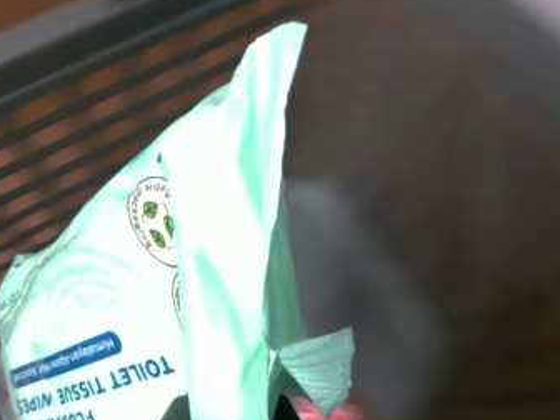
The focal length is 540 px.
the spot at x=77, y=195 depth value: 13 in
depth to the spot at x=544, y=214: 12 in
camera-to-spot at x=72, y=115 distance: 11 in
farther from viewpoint the spot at x=385, y=270 vs the spot at x=494, y=139: the spot at x=385, y=270
camera range to the spot at x=72, y=215: 14 in
the spot at x=72, y=215 to the spot at x=544, y=214 dist: 11 in
the spot at x=469, y=404 distance from viewpoint: 16 in
